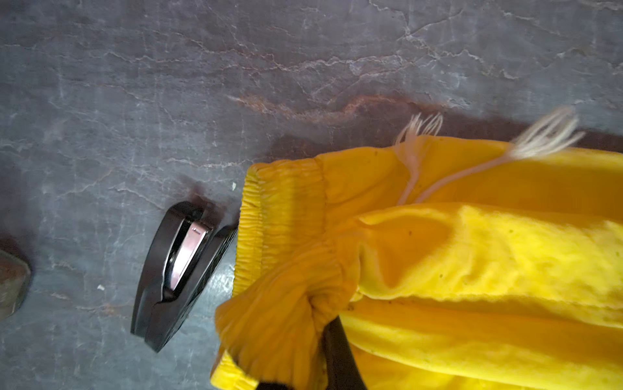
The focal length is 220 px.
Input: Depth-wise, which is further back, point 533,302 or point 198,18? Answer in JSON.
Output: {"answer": "point 198,18"}
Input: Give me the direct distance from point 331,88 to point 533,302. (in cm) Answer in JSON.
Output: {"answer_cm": 18.3}
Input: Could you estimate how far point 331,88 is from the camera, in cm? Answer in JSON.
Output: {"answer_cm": 17.6}
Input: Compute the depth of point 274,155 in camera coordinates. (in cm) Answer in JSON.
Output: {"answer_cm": 18.1}
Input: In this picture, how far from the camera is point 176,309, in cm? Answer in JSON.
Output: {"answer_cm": 16.4}
